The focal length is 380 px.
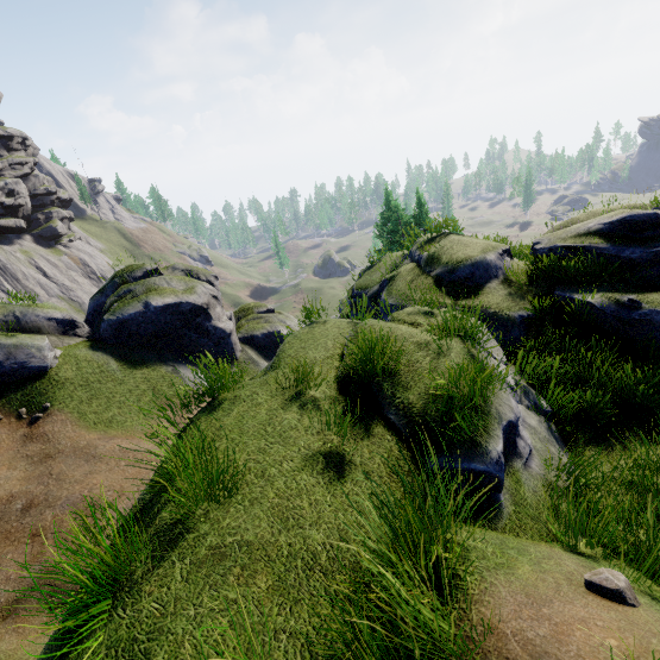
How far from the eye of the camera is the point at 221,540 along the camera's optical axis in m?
3.22

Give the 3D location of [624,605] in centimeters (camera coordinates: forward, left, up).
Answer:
(264, -209, -196)

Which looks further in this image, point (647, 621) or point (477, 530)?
point (477, 530)

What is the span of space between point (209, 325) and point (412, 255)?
36.4 feet

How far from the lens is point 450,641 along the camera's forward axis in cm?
255

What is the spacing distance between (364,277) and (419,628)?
39.3 feet

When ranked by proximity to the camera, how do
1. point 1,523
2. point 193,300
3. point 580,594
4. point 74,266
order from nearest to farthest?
point 580,594 → point 1,523 → point 193,300 → point 74,266

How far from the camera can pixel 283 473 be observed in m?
3.98

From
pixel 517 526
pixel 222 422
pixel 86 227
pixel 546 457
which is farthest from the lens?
pixel 86 227

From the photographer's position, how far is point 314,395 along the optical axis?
5.50 meters

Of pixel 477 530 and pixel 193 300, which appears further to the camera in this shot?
pixel 193 300

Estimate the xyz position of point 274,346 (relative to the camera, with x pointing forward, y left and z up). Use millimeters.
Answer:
(22673, 3356, -1043)

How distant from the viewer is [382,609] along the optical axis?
279 centimetres

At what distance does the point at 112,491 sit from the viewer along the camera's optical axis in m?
10.5

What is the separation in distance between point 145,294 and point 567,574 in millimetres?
17918

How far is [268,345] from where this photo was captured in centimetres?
2238

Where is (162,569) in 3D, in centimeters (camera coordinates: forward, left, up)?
(299, 136, -195)

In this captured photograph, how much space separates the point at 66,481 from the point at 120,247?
77489mm

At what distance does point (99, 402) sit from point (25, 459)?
3002 mm

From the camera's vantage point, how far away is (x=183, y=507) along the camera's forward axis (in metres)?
3.64

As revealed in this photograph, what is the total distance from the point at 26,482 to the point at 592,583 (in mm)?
13636

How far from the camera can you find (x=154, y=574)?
116 inches

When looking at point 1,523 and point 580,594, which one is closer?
point 580,594
